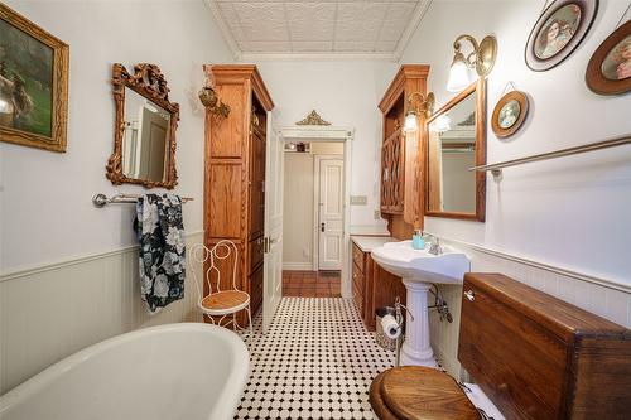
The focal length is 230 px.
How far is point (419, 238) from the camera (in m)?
1.840
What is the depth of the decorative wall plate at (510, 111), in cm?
116.7
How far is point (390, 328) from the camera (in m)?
1.460
